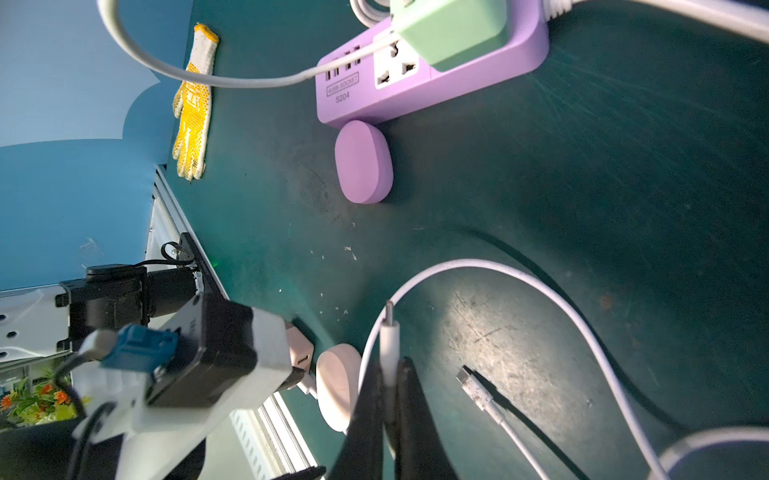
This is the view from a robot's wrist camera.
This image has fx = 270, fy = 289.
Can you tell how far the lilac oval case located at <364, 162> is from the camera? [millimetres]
Roughly 199 mm.
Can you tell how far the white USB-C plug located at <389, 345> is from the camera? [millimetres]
Roughly 91 mm.
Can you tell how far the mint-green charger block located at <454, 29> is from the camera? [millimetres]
Roughly 124 mm.
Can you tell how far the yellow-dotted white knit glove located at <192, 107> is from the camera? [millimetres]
Roughly 442 mm.
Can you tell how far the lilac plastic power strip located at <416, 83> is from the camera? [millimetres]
Roughly 167 mm.
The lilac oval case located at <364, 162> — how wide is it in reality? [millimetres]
Roughly 45 mm.
